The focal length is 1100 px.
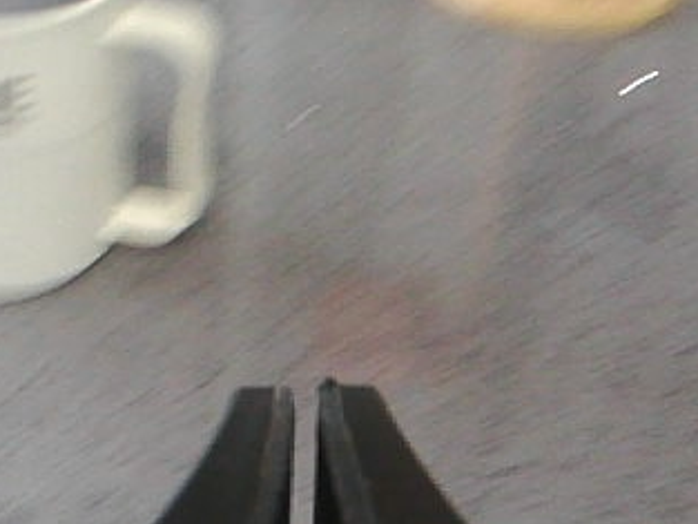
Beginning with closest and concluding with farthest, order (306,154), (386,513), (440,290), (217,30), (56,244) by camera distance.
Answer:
(386,513)
(56,244)
(440,290)
(306,154)
(217,30)

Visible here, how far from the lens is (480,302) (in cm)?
36.9

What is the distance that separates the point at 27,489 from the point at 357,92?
0.237 meters

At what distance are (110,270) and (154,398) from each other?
0.060m

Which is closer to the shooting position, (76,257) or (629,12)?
(76,257)

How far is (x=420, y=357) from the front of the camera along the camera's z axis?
34.6cm

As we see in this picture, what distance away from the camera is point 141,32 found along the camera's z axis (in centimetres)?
32.2

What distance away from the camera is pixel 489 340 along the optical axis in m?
0.355

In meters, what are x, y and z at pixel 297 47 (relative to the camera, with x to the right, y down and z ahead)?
(-0.023, -0.097, 0.494)

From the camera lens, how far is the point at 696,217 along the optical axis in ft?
1.373

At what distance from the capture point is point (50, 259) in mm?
347

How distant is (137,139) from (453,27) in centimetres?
17.4

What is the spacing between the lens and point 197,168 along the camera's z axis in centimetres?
36.3

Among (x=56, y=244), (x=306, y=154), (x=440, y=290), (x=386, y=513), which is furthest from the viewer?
(x=306, y=154)

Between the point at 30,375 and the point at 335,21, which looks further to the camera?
the point at 335,21

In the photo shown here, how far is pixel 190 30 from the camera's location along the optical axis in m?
0.326

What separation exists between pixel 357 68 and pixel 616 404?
0.209 metres

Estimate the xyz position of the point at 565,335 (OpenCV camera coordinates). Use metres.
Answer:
(0.070, 0.024, 0.360)

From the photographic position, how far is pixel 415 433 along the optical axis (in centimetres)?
32.1

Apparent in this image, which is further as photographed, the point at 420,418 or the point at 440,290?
the point at 440,290

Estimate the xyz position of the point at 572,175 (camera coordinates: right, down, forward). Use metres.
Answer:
(0.087, -0.034, 0.433)

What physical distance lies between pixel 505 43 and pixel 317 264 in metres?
0.189

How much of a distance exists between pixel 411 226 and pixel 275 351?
8.3 cm
